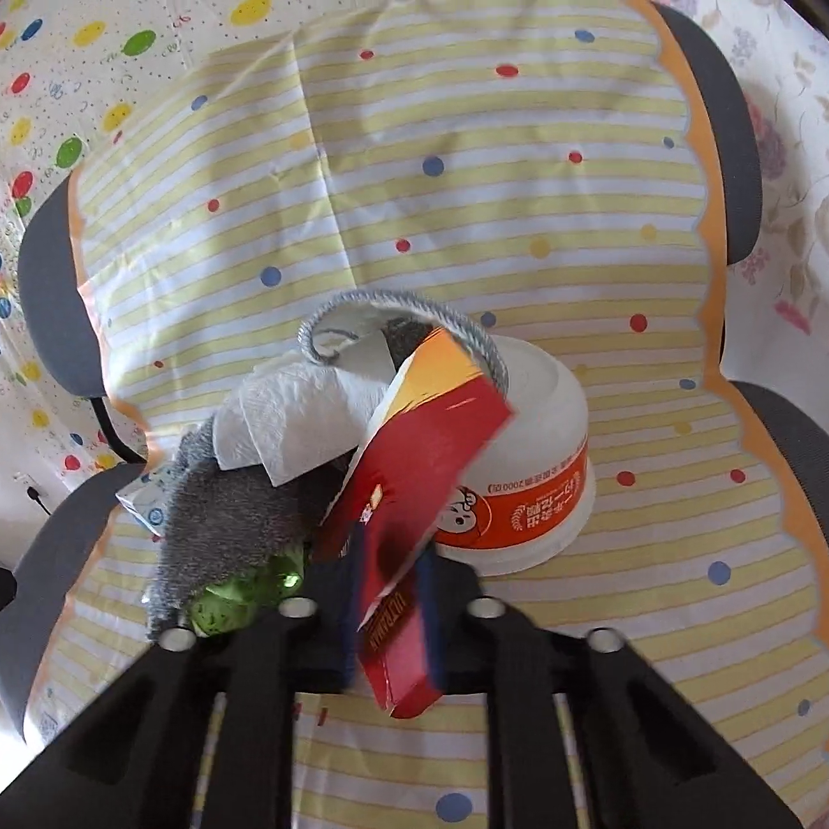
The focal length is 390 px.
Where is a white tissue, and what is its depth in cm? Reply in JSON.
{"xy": [294, 416], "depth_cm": 17.0}
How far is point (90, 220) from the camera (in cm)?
25.9
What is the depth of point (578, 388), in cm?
18.0
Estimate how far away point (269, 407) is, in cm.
17.3
